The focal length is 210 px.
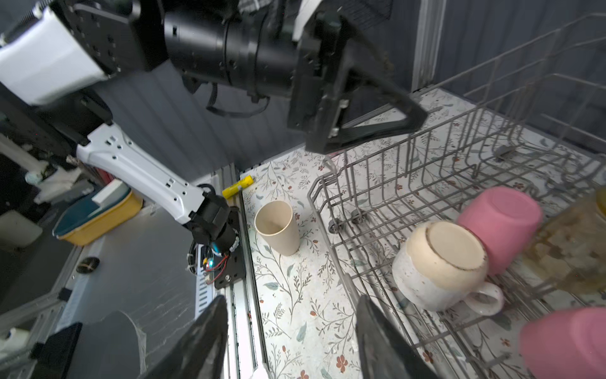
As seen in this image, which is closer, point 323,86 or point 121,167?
point 323,86

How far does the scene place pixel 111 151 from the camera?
33.9cm

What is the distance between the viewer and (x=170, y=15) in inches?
6.33

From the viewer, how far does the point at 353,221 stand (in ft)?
1.487

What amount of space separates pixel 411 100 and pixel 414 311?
13.10 inches

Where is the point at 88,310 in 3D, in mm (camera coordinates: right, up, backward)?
(-500, -292, -521)

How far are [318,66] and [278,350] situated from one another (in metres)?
0.402

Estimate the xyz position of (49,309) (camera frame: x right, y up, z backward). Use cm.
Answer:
(-64.0, -31.1, -56.0)

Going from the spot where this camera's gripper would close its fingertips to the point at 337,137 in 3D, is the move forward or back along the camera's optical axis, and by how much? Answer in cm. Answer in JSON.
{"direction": "forward", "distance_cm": 6.4}

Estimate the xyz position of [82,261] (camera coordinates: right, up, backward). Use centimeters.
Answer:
(-59.8, -20.7, -60.6)

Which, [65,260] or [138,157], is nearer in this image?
[138,157]

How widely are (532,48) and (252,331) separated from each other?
2.656ft

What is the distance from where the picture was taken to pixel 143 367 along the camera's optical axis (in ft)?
1.315

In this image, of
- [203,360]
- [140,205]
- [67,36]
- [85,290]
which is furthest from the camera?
[140,205]

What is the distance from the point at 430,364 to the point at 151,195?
506 millimetres

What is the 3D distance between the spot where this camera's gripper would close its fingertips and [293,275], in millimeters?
361

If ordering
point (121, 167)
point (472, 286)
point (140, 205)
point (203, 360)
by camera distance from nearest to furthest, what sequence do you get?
point (203, 360), point (472, 286), point (121, 167), point (140, 205)

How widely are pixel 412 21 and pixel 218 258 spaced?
84.1cm

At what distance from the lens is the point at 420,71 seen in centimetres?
73.9

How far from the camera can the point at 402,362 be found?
0.200ft

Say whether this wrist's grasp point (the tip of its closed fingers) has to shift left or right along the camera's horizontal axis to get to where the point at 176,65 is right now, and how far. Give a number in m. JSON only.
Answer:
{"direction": "left", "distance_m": 0.095}

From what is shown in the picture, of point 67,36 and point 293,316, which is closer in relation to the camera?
point 67,36

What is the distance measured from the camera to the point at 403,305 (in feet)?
1.143

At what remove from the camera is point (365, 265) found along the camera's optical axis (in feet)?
1.330

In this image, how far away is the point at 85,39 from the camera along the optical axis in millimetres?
181

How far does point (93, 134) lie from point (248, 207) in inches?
13.83

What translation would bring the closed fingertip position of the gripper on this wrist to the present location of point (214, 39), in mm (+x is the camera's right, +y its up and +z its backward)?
(-58, 154, -68)
